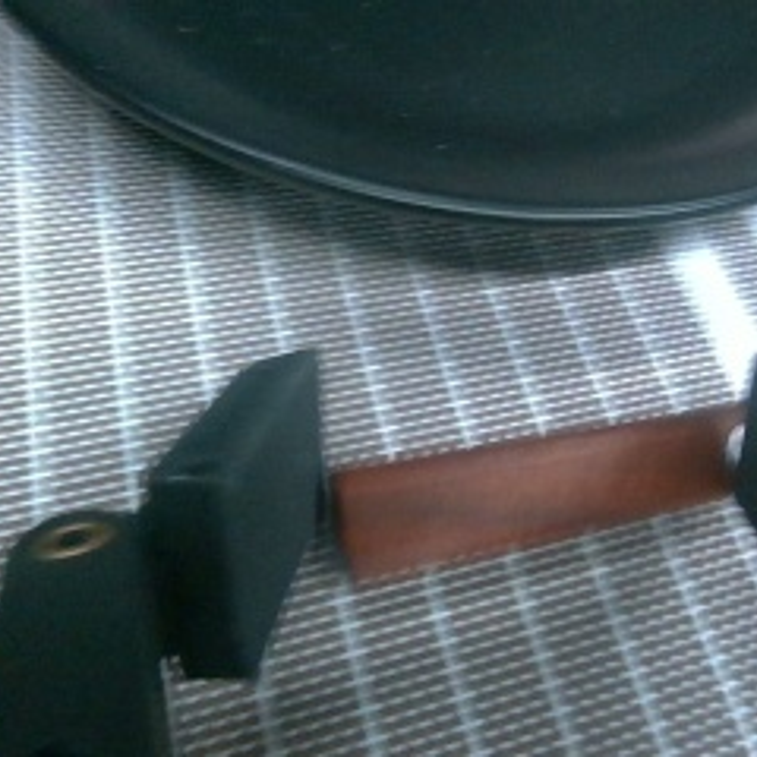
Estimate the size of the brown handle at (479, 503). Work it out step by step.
Real size ≈ 5.6 cm
Edge pixels: (338, 529), (723, 461)
Size in pixels = √((723 − 338)² + (529 − 461)²) = 391 px
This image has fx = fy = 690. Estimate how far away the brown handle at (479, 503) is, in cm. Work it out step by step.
Distance from the camera = focal length × real size / size in pixels = 690 × 5.6 / 391 = 9.9 cm
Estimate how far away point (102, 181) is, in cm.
12.5
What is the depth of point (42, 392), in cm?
10.5
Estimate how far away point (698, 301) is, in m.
0.133
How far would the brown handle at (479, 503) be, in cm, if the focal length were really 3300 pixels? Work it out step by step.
Distance from the camera = focal length × real size / size in pixels = 3300 × 5.6 / 391 = 47.3 cm
